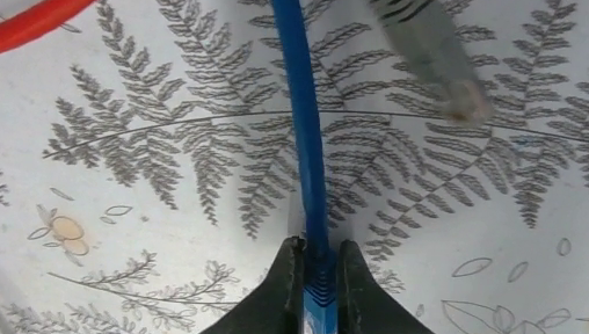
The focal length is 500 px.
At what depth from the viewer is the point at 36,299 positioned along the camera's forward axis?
0.189 metres

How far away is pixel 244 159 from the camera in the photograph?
140 millimetres

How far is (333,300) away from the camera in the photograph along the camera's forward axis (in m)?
0.154

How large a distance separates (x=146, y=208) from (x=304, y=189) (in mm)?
54

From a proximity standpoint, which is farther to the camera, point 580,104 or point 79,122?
point 79,122

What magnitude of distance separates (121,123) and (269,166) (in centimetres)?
4.2

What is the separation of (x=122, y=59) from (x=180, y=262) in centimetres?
6.9

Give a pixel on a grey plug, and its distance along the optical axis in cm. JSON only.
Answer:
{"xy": [433, 43], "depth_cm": 11.4}

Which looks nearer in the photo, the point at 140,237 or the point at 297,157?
the point at 297,157

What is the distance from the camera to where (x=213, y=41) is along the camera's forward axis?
0.123m

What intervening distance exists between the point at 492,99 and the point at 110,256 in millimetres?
129

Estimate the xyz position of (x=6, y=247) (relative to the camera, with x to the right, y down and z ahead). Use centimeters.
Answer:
(-9.9, 2.8, 17.6)

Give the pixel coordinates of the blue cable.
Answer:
(292, 78)

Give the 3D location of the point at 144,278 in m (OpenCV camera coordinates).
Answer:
(-0.051, 0.038, 0.173)

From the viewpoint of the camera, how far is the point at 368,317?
8.6 centimetres

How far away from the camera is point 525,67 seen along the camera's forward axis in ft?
0.371

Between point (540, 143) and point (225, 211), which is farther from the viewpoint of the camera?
point (225, 211)

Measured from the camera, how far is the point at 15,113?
145mm

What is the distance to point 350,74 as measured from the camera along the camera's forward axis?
12.1cm
